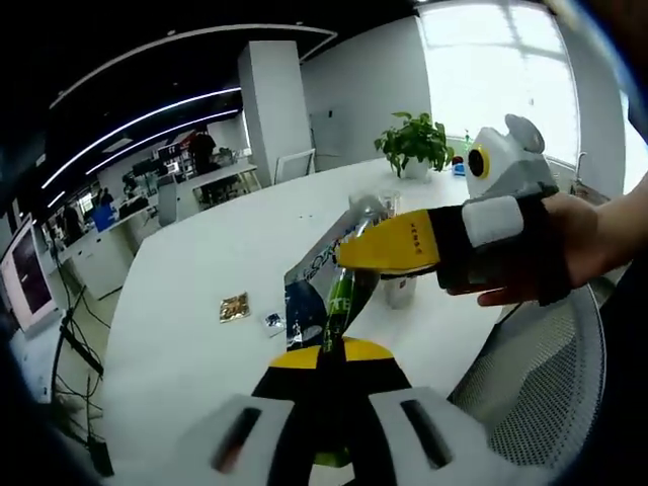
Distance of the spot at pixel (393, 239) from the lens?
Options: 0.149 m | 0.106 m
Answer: 0.106 m
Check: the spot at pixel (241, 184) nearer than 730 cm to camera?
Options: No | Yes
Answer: Yes
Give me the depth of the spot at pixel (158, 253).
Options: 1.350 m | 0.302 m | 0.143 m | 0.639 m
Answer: 0.639 m
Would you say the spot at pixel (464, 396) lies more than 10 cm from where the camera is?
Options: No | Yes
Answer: Yes
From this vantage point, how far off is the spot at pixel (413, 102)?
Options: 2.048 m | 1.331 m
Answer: 2.048 m
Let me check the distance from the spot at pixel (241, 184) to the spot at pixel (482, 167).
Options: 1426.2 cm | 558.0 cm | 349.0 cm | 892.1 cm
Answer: 349.0 cm
